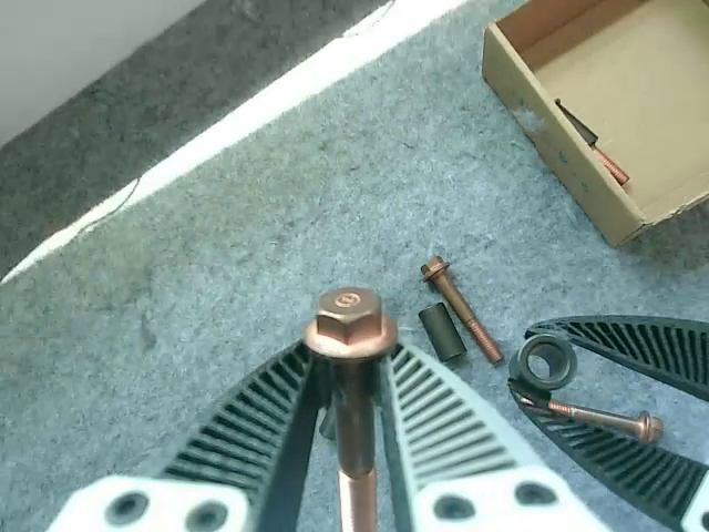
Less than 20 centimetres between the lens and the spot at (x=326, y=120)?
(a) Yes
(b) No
b
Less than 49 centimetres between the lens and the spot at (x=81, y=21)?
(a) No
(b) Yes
b
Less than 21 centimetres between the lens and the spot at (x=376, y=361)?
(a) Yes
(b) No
a
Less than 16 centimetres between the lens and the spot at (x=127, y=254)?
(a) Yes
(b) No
b
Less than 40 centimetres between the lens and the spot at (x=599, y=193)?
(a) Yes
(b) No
a
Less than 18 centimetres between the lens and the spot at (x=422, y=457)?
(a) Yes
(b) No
a
